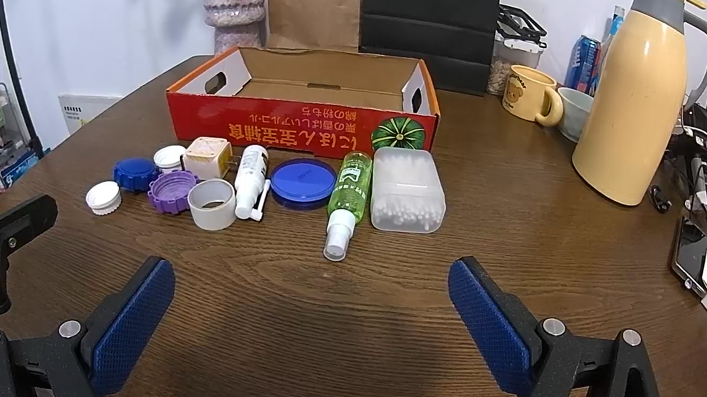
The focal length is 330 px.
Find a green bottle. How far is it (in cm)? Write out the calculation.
Location: (348, 200)
Edge pixels: (329, 201), (364, 212)
Apparent size = √((364 − 329)² + (212 − 201)²) = 37 px
True size ≈ 3.2 cm
Distance = focal length × true size ÷ apparent size = 330 × 3.2 ÷ 37 = 28.5 cm
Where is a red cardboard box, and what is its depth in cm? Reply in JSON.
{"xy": [339, 116], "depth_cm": 34.9}
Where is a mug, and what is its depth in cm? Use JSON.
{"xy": [529, 89], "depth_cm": 46.5}
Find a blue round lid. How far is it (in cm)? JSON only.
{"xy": [300, 183], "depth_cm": 32.0}
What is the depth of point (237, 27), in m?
0.633
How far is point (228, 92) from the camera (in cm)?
51.5
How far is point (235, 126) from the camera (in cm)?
38.5
